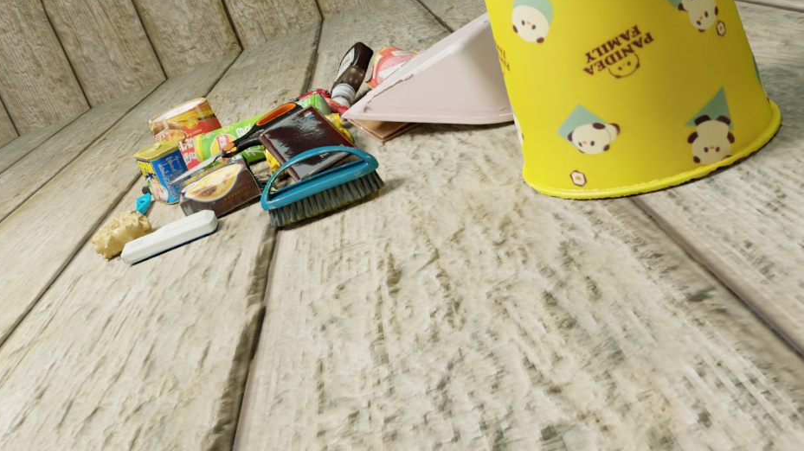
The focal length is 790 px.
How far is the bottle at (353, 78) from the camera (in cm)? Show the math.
Edge pixels: (362, 42), (339, 105)
Physical span parallel to the image plane ≈ 11.6 cm
Span in the image = √((362 - 339)² + (105 - 42)²) = 67 px
Depth = focal length × physical span / span in the image = 790 × 11.6 / 67 = 136.8 cm
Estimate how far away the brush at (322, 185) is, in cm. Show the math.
Edge pixels: (260, 201), (377, 160)
Physical span parallel to the image plane ≈ 14.2 cm
Span in the image = √((377 - 260)² + (201 - 160)²) = 124 px
Depth = focal length × physical span / span in the image = 790 × 14.2 / 124 = 90.5 cm
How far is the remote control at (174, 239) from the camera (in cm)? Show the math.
Edge pixels: (120, 256), (217, 217)
Physical span parallel to the image plane ≈ 13.3 cm
Span in the image = √((217 - 120)² + (256 - 217)²) = 105 px
Depth = focal length × physical span / span in the image = 790 × 13.3 / 105 = 100.1 cm
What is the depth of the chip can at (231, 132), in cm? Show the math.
Edge pixels: (185, 163), (330, 109)
Physical span parallel to the image plane ≈ 24.5 cm
Span in the image = √((330 - 185)² + (163 - 109)²) = 155 px
Depth = focal length × physical span / span in the image = 790 × 24.5 / 155 = 124.9 cm
